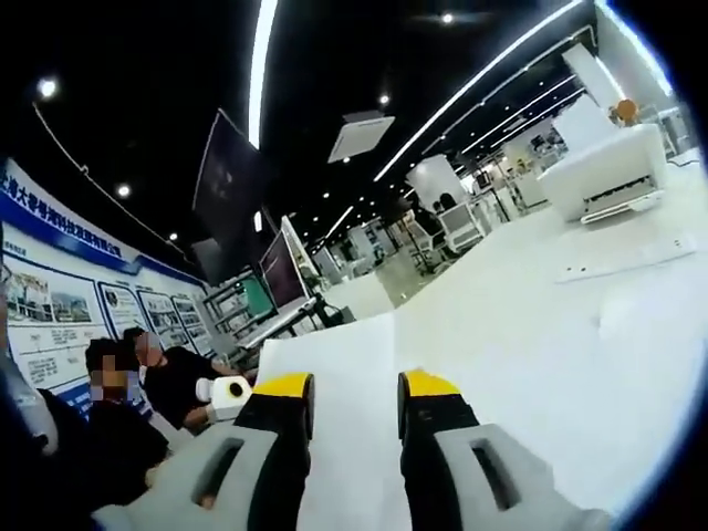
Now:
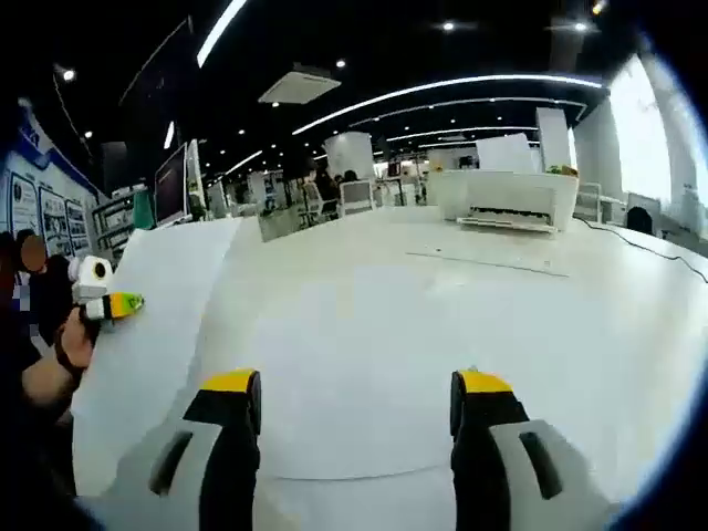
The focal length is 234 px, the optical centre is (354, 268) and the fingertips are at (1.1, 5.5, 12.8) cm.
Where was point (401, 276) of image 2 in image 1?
[562, 320]
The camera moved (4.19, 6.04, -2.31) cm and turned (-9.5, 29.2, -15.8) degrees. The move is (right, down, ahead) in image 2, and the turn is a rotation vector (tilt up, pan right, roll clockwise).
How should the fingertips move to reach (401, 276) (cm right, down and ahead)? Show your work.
Same point in image 1: (562, 320)
Lens distortion: too large to triangulate
Depth by eye: about 32.4 cm
Right of the camera = (x - centre x) * depth / focal length = (401 - 354) * 32.4 / 234 = 6.5 cm
Down from the camera = (y - centre y) * depth / focal length = (276 - 268) * 32.4 / 234 = 1.1 cm
Offset = (right, down, depth) - fingertips = (6.5, 1.1, 32.4) - (1.1, 5.5, 12.8) = (5.4, -4.4, 19.6) cm
Would closing now pinch that exact spot? no
